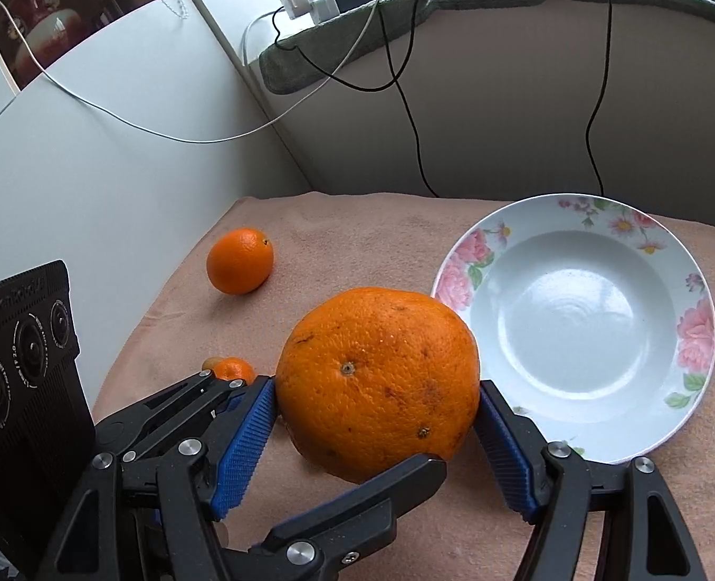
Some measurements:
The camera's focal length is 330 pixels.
Could you work out the distance between the point at x=438, y=510 and the small mandarin near x=232, y=369 (centimeters)? Approximately 17.6 centimeters
What's the camera depth reading for the pink-beige cloth near x=369, y=240 (centimeters)? Approximately 29.1 centimeters
Can you tell how far the point at x=438, y=510 is from the camera (centimeters)? Approximately 13.8 centimeters
Looking at this photo, what's the depth of the small mandarin near x=232, y=369 (centimeters)? Approximately 23.2 centimeters
Is the point at x=149, y=312 at a shallower depth than the point at x=229, y=179? Answer yes or no. Yes
Tell me which of the point at x=598, y=434 and the point at x=324, y=223 sits nearer to the lens. The point at x=598, y=434
Guess how far the point at x=339, y=123 is from the lens. Answer in centimeters. Approximately 44.2 centimeters
Could you tell me how far apart the point at x=324, y=223 and the pink-beige cloth near x=369, y=240 really are (centimeters)? Approximately 7.0 centimeters
